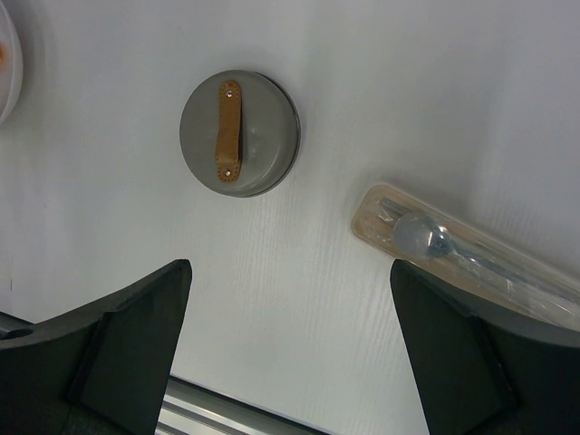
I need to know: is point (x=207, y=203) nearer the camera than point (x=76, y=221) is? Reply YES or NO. YES.
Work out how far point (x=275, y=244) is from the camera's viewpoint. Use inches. 12.8 in.
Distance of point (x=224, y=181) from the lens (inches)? 12.0 in.
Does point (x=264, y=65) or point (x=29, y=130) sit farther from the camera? Point (x=29, y=130).
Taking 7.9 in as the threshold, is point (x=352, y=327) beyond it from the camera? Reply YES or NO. YES.
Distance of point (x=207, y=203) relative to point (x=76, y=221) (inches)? 6.7 in.
